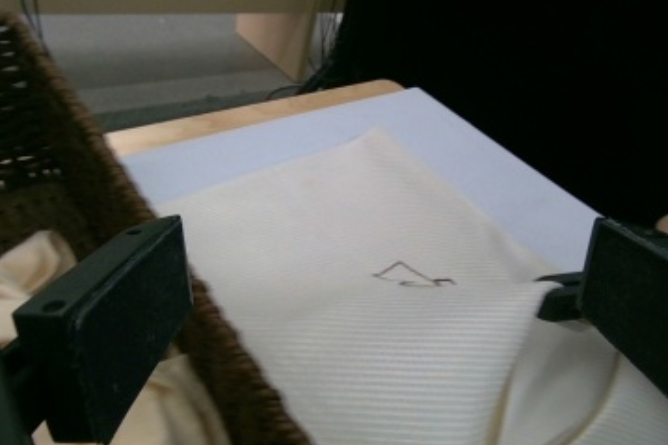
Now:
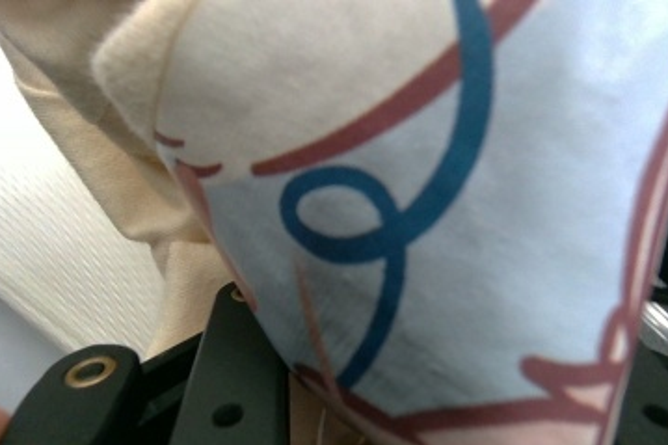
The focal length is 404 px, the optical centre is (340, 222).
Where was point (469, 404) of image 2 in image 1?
out of view
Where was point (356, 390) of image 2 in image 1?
out of view
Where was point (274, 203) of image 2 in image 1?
out of view
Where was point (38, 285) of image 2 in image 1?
out of view
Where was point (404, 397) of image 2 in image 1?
out of view
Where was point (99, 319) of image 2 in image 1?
out of view
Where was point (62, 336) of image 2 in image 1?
out of view
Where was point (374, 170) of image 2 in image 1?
out of view
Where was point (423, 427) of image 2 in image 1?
out of view
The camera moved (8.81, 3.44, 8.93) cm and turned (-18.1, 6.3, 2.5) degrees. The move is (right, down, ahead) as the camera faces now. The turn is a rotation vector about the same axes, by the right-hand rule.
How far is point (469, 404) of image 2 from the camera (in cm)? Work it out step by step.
Match in image 1: out of view, so can't triangulate
Depth by eye ≈ 5.3 cm
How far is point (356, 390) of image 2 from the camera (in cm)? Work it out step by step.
Match in image 1: out of view, so can't triangulate
Depth by eye ≈ 6.1 cm
